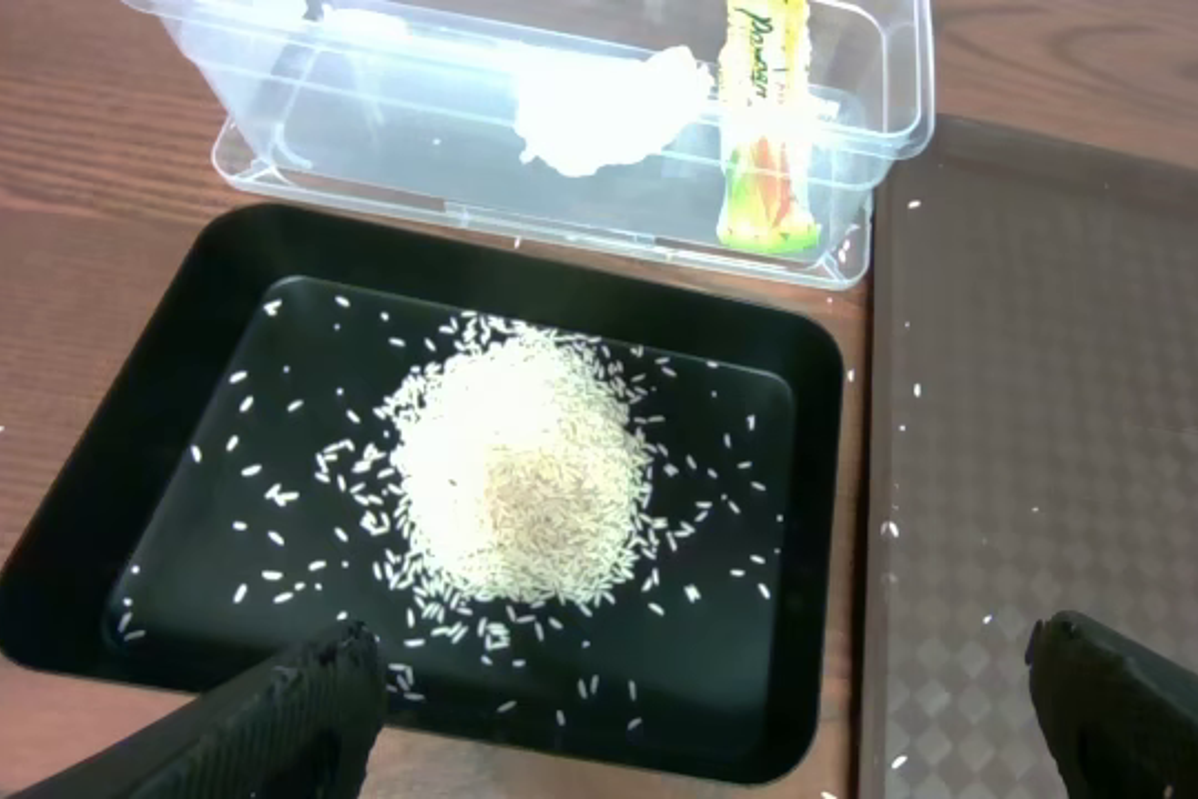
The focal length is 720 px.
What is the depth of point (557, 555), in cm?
29.1
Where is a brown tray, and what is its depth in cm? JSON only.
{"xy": [1136, 425], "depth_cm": 36.5}
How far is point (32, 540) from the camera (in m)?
0.234
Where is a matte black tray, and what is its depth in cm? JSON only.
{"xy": [132, 540], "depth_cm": 27.0}
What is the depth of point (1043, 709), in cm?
8.7
